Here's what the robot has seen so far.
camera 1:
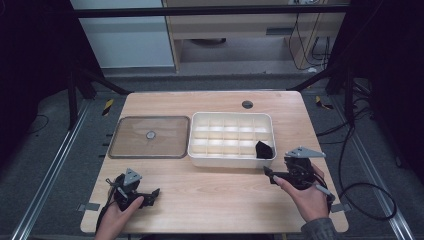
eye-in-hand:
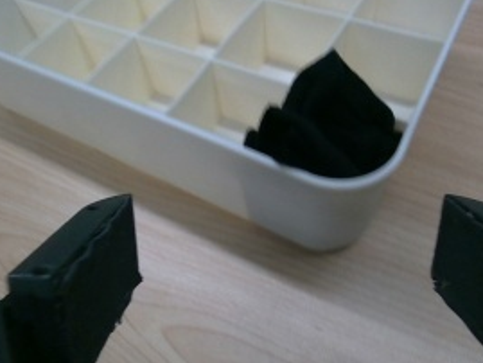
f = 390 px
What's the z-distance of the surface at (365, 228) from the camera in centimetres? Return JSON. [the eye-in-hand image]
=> {"value_cm": 21}
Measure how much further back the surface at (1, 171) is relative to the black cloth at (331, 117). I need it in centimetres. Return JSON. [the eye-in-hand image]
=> {"value_cm": 8}
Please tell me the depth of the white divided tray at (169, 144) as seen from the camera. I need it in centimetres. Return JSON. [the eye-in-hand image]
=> {"value_cm": 18}
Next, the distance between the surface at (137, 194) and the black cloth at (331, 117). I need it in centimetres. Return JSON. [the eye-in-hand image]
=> {"value_cm": 13}
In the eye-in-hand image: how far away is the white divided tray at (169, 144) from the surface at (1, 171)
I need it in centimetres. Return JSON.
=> {"value_cm": 15}
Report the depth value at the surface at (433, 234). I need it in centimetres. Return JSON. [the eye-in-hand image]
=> {"value_cm": 20}
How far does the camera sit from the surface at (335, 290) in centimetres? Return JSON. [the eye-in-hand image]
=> {"value_cm": 19}
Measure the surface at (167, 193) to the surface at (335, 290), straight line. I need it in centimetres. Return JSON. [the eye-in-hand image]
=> {"value_cm": 11}
